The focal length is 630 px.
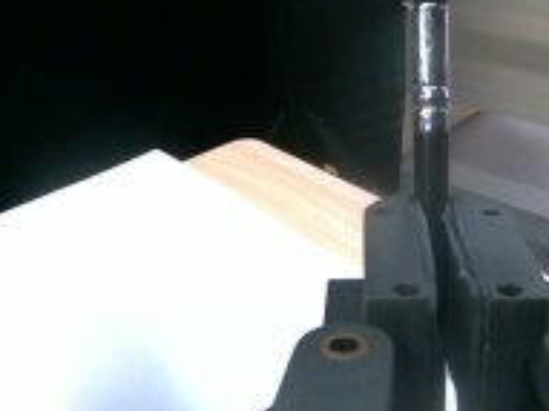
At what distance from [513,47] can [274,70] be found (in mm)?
656

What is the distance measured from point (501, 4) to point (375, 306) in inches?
59.64

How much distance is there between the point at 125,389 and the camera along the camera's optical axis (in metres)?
0.364

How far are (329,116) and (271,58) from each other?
193 millimetres

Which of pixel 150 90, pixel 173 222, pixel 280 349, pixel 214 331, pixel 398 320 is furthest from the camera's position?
pixel 150 90

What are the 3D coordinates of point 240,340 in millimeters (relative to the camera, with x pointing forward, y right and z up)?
(382, -19, -81)

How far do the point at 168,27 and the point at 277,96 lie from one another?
0.251m

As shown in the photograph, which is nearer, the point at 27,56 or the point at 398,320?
the point at 398,320

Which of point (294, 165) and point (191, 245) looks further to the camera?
point (294, 165)

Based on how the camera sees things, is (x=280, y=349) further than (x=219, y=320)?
No

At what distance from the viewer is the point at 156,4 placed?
0.972m

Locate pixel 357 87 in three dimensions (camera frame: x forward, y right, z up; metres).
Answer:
(1.294, 0.177, 0.246)

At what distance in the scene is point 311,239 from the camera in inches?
19.39

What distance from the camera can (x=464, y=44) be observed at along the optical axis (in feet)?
5.073

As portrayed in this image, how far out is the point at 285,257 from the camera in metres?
0.447

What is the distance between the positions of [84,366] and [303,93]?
0.888 m

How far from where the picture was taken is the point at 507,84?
1497 mm

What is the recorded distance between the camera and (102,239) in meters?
0.508

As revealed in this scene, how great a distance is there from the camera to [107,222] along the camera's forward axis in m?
0.527

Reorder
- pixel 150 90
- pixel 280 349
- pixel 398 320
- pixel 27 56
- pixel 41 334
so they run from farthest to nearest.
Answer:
pixel 150 90, pixel 27 56, pixel 41 334, pixel 280 349, pixel 398 320

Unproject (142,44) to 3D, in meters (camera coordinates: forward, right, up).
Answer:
(0.973, -0.192, 0.241)

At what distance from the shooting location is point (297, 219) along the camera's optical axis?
522 millimetres

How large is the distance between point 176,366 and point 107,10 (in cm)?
69.0
